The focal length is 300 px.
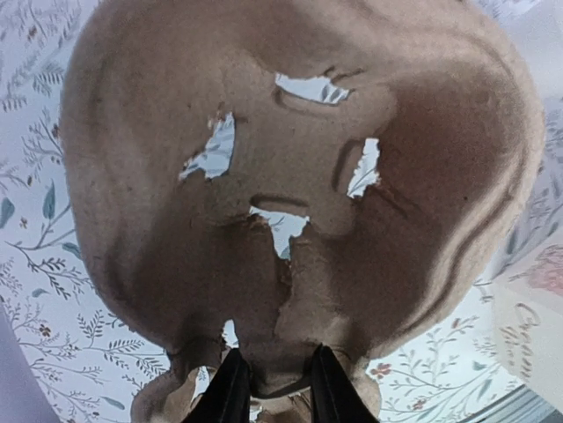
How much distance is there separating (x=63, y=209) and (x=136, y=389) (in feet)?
0.56

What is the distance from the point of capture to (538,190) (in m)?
0.23

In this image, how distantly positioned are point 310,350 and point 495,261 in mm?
244

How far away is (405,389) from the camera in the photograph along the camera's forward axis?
0.23m

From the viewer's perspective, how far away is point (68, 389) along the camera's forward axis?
213mm

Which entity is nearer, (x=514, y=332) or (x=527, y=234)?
(x=514, y=332)

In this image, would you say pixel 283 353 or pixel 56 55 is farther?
pixel 56 55

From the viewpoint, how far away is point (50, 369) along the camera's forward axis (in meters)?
0.21

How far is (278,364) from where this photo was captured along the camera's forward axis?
3.18 inches

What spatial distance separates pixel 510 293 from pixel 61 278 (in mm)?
390

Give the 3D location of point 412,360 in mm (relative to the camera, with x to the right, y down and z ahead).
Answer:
(122, 140, 231)

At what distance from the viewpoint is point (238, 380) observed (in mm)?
73

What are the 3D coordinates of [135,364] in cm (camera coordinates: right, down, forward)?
(-12.4, 13.5, 21.5)

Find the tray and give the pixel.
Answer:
(290, 159)

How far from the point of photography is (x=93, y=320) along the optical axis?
209 millimetres

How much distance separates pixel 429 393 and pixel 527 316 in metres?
0.12

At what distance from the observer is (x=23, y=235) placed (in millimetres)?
198
